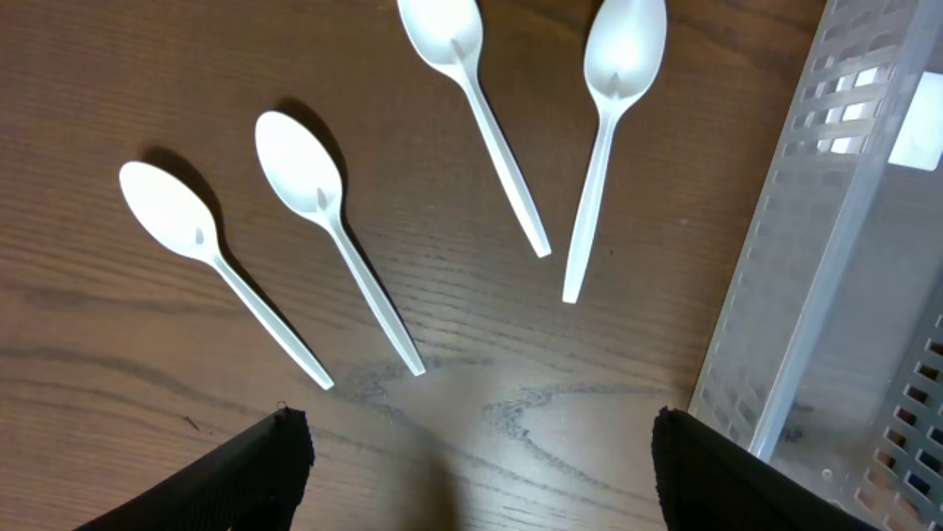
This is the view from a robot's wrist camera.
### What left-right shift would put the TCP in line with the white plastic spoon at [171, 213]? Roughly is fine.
left by 17 cm

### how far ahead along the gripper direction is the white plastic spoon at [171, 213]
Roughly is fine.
18 cm

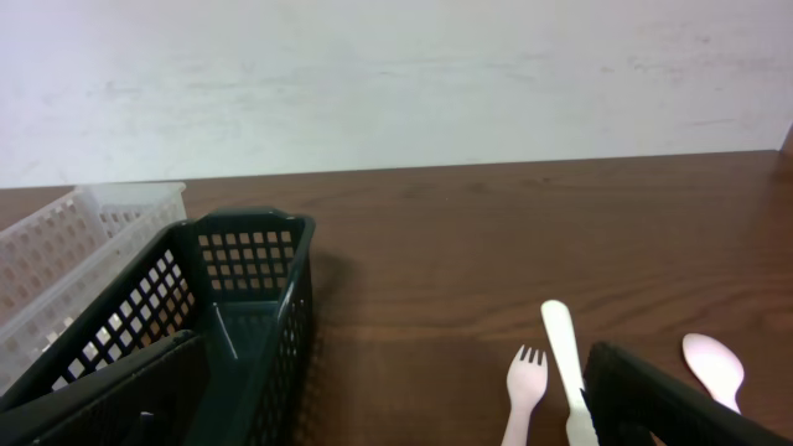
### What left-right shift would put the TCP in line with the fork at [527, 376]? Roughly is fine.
right by 9 cm

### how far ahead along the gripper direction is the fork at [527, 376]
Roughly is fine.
14 cm

